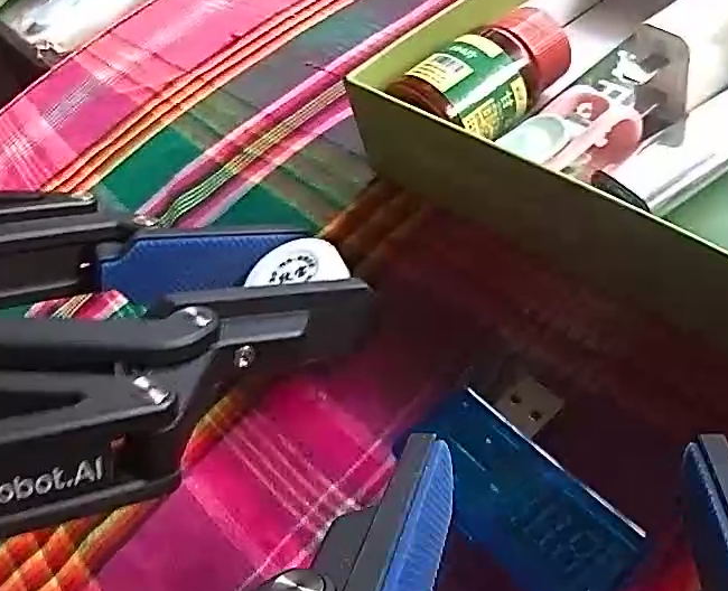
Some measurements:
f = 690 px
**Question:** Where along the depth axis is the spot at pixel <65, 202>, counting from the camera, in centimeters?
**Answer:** 17.7 cm, roughly.

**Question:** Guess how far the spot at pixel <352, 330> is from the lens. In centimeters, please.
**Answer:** That's 15.7 cm.

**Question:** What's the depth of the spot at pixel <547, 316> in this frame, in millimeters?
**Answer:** 162 mm or so.

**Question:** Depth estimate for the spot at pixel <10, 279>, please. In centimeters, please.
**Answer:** Estimated at 15.5 cm.

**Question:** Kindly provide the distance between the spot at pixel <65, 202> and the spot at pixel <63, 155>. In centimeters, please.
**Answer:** About 13.0 cm, straight-line.

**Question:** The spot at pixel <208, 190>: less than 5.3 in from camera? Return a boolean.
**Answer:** False

